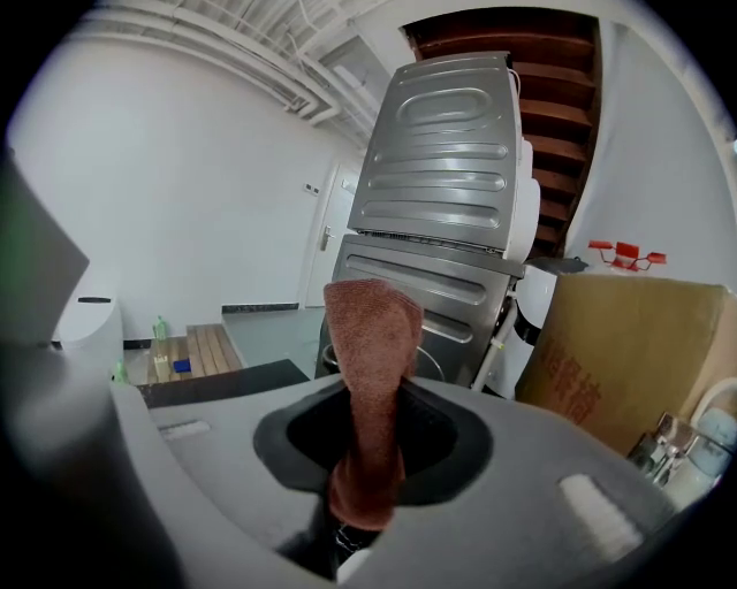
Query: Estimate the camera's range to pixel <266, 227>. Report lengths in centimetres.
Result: 159 centimetres
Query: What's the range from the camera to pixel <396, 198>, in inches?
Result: 18 inches
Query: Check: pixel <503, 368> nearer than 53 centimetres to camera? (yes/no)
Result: No
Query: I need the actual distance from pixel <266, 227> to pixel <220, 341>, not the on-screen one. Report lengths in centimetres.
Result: 118 centimetres
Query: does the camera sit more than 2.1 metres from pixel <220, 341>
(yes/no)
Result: No
